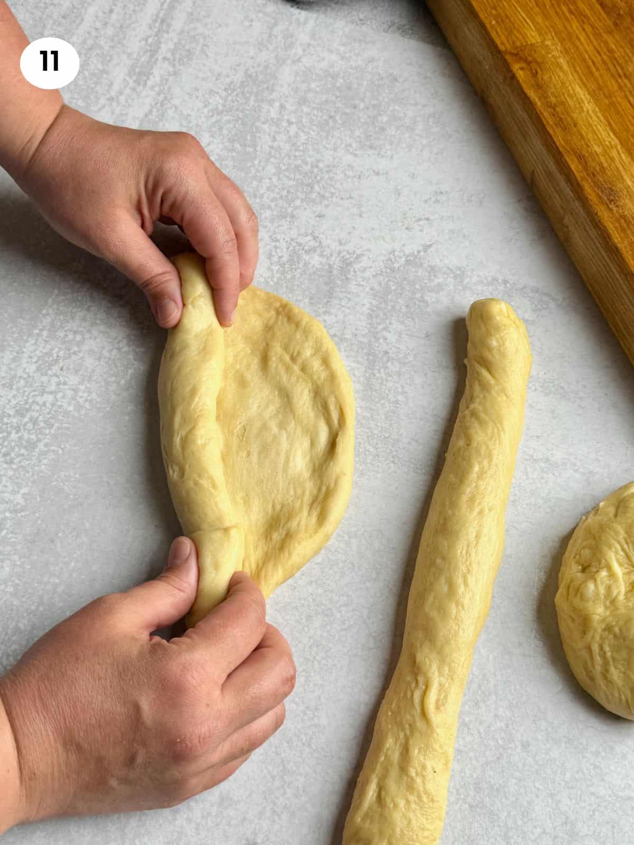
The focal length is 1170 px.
the dough rope seen at (252, 436), width 9.0 cm
What's the overall length of the dough rope seen at (252, 436)? 16.5 cm
Tell me how far into the scene the dough rope seen at (252, 436) sits, measured from the camera. 56.4 cm
